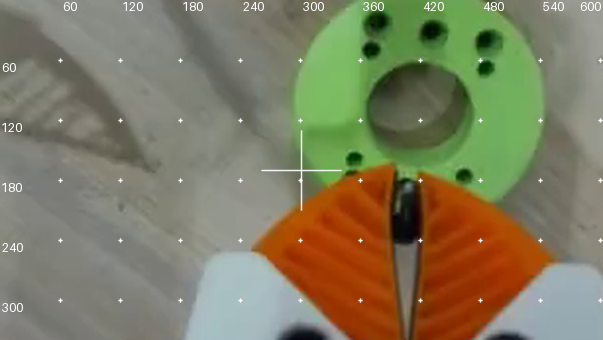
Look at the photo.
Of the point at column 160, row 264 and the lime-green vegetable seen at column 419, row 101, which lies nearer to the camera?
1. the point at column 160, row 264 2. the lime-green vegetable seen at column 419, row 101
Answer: 2
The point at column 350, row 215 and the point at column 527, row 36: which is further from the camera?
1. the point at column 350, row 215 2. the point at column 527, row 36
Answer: 2
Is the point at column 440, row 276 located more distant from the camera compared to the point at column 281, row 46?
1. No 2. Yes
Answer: 1
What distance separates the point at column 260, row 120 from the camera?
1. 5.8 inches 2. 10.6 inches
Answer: 2
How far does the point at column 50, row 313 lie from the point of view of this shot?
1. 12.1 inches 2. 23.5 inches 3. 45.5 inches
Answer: 1
